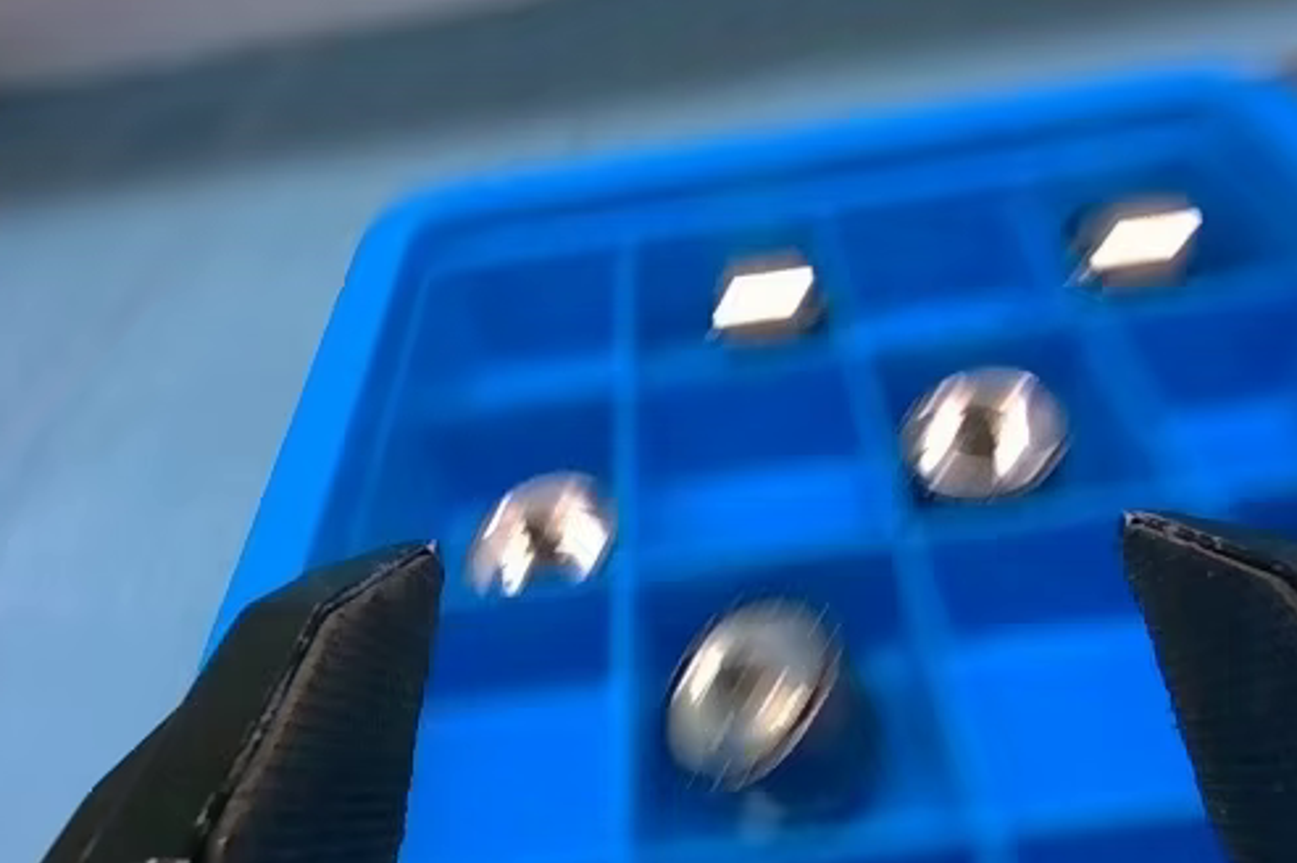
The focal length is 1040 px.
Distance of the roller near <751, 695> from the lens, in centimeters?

Roughly 19 centimeters.

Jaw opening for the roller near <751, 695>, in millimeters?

About 38 millimeters.

